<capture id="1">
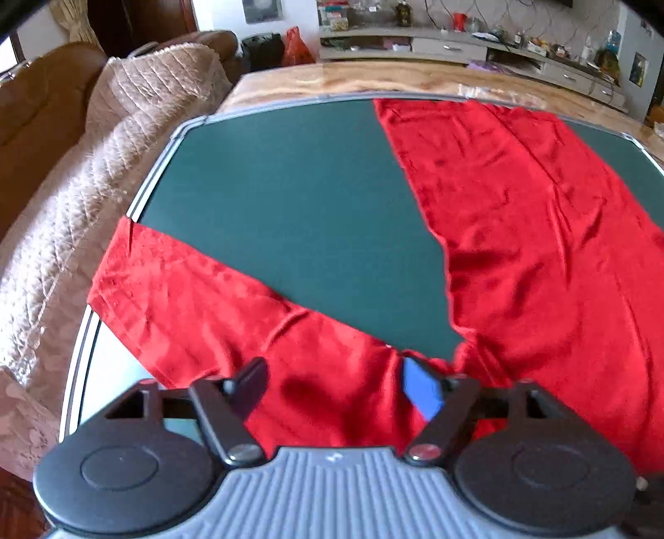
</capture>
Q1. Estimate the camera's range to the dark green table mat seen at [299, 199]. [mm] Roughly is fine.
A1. 256 millimetres

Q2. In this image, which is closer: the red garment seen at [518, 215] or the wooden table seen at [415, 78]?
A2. the red garment

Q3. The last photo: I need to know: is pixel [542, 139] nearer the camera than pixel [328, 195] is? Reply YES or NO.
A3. NO

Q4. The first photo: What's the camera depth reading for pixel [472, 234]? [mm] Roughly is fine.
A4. 219 millimetres

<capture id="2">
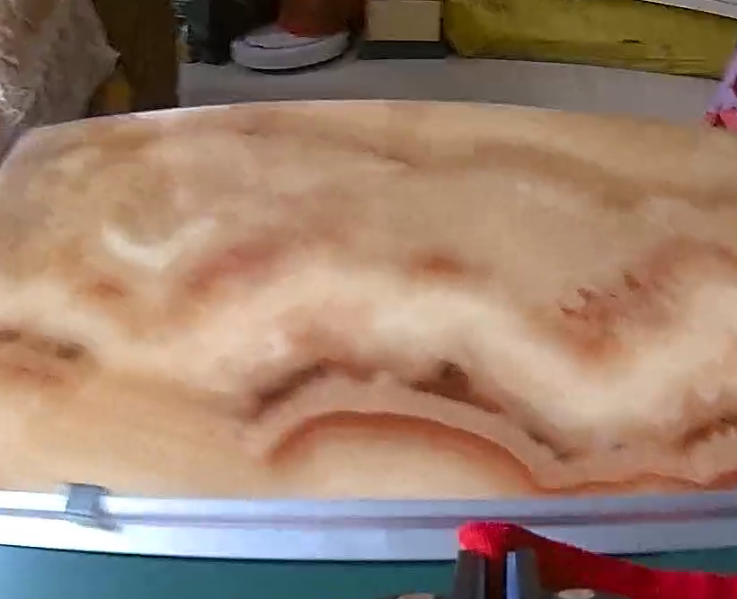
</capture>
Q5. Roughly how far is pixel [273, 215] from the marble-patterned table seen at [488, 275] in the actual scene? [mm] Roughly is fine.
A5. 110 millimetres

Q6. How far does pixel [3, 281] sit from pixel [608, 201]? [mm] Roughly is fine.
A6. 312 millimetres

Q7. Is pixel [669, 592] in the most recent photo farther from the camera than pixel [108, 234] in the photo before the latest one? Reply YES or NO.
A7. NO

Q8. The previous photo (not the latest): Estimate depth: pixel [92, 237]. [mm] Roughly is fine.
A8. 459 millimetres

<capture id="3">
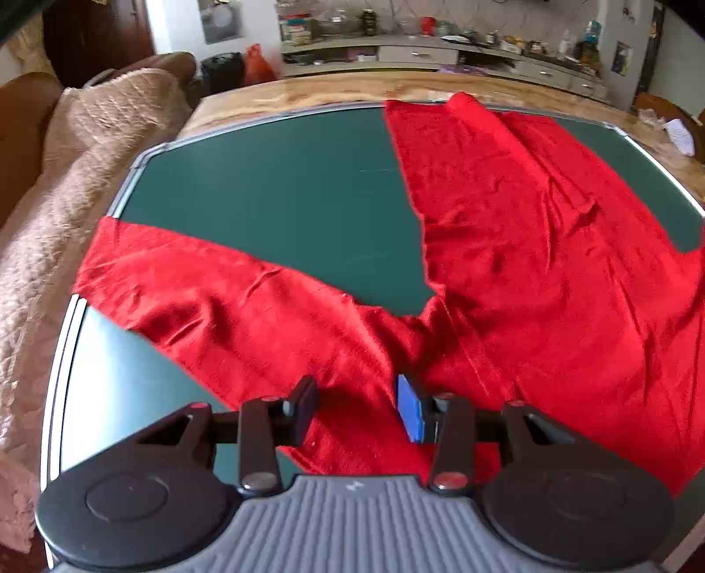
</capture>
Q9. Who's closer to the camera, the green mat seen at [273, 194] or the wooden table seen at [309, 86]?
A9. the green mat

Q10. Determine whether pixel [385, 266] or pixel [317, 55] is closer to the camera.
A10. pixel [385, 266]

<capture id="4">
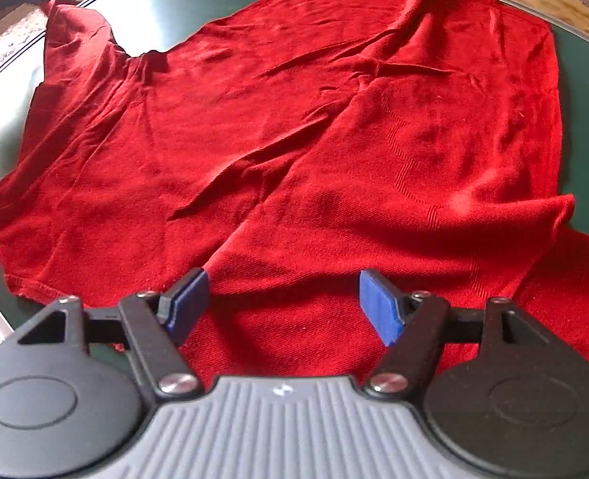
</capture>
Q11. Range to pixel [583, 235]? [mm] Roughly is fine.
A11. 156 millimetres

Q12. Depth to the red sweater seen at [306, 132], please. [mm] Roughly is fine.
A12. 210 millimetres

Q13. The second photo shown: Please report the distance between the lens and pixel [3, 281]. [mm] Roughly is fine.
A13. 308 millimetres

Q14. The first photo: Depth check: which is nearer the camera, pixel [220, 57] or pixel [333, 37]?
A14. pixel [220, 57]

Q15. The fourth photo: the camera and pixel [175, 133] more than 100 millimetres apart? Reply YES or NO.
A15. YES

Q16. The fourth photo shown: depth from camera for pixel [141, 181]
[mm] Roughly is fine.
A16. 199 millimetres

